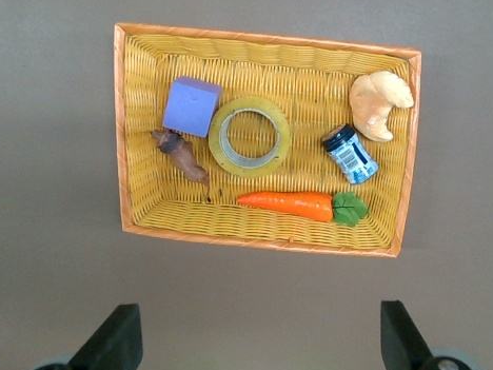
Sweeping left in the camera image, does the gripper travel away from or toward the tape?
toward
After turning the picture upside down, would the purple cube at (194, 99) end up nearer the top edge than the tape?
no
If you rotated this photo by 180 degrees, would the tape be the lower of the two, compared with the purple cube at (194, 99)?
no
